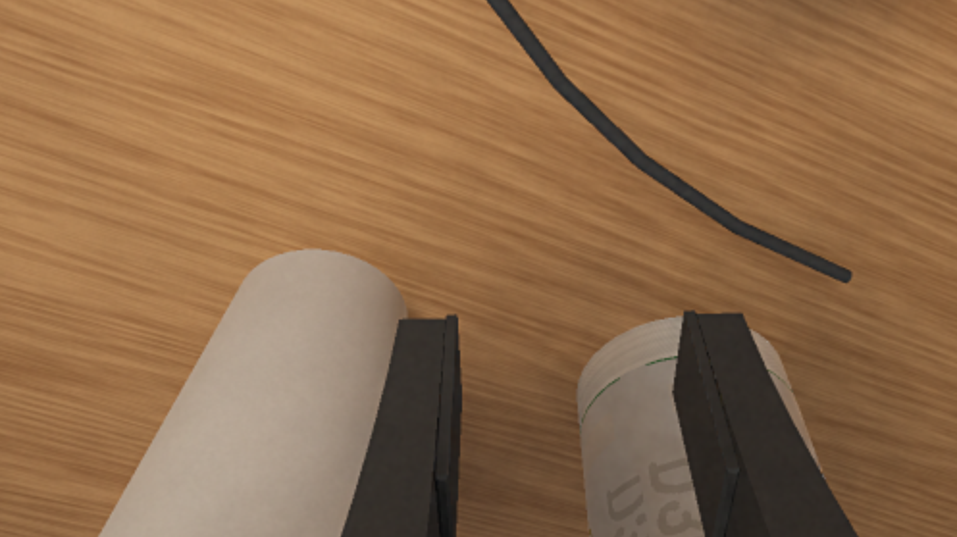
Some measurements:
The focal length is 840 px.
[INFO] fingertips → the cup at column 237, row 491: 0.079 m
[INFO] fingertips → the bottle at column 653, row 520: 0.101 m
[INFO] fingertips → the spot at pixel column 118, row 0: 0.136 m
